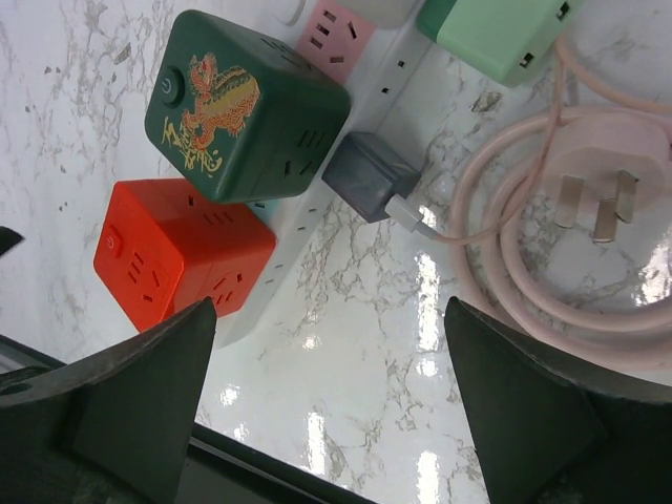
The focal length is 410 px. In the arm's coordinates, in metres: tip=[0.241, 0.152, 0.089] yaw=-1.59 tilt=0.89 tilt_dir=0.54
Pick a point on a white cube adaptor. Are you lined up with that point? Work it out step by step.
White cube adaptor: pixel (389, 15)
Going straight down, the gripper lands at: (412, 274)
Offset right in the picture ~ 0.005 m (measured parallel to the ground, though from here the point appears left of the landing spot)
Offset up in the picture ~ 0.112 m
Picture right, in the arm's axes = (cos(yaw), sin(yaw)) = (cos(-1.59), sin(-1.59)) = (-0.019, -1.000)
Picture up, in the arm's axes = (-sin(yaw), cos(yaw)) = (1.000, -0.019)
Move = offset right * picture right + offset up * picture up = 0.005 * (-0.019, -1.000) + 0.112 * (1.000, -0.019) = (0.112, -0.007) m
Target = tip + move = (0.241, 0.152) + (0.112, -0.007) = (0.353, 0.145) m
Length of the move = sqrt(0.112**2 + (-0.007)**2) = 0.112 m
Lined up (within 0.02 m)? 0.112 >= 0.02, so no
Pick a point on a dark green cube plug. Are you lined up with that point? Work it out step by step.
Dark green cube plug: pixel (246, 118)
Going straight down, the gripper lands at: (412, 274)
Offset right in the picture ~ -0.024 m
Offset up in the picture ~ 0.069 m
Picture right, in the arm's axes = (cos(yaw), sin(yaw)) = (cos(-1.59), sin(-1.59)) = (-0.019, -1.000)
Picture up, in the arm's axes = (-sin(yaw), cos(yaw)) = (1.000, -0.019)
Move = offset right * picture right + offset up * picture up = -0.024 * (-0.019, -1.000) + 0.069 * (1.000, -0.019) = (0.069, 0.023) m
Target = tip + move = (0.241, 0.152) + (0.069, 0.023) = (0.310, 0.175) m
Length of the move = sqrt(0.069**2 + 0.023**2) = 0.073 m
Lined up (within 0.02 m)? 0.073 >= 0.02, so no
